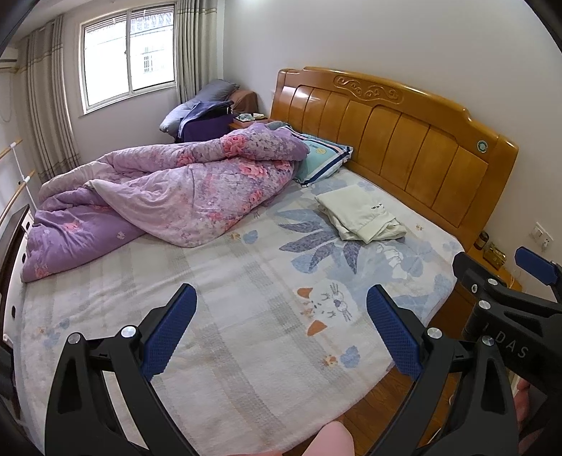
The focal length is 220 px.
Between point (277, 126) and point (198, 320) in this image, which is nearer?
point (198, 320)

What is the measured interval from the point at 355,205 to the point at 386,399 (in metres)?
1.009

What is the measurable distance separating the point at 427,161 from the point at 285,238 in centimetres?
80.6

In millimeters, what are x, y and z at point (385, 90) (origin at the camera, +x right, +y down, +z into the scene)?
(583, -770, 954)

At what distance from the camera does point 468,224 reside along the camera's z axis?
30.44 inches

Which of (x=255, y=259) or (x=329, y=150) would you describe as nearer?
(x=255, y=259)

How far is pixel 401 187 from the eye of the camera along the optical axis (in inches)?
41.46

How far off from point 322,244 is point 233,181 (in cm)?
45.6

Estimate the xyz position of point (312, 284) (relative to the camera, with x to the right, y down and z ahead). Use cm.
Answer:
(10.5, 18.8, 71.0)

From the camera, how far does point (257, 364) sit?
491 millimetres

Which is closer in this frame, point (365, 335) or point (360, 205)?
point (365, 335)

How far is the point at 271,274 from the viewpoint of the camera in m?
0.733

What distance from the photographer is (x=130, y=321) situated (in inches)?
20.71

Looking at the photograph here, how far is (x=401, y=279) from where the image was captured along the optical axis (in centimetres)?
72.7

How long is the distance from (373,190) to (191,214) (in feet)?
3.101

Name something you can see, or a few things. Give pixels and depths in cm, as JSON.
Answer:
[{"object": "crumpled purple floral quilt", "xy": [167, 195], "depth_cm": 84.3}, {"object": "bed sheet", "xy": [246, 317], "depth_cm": 60.2}, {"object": "folded cream garment", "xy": [360, 215], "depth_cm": 92.2}, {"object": "wooden headboard", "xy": [396, 138], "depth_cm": 99.6}, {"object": "striped pillow", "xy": [323, 156], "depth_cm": 122.8}]

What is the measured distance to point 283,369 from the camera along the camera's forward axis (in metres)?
0.489

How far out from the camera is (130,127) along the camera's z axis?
2.279 m
